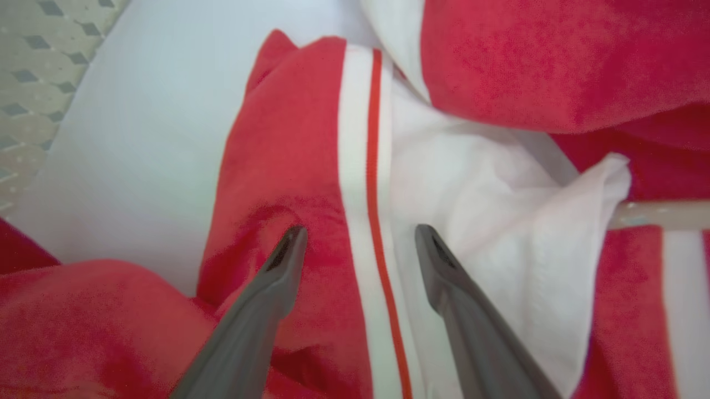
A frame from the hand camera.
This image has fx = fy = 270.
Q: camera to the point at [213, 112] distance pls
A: 4.8 inches
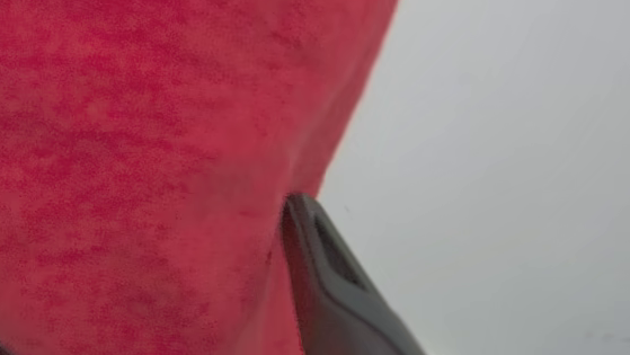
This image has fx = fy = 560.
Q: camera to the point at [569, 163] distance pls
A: 23.3 inches
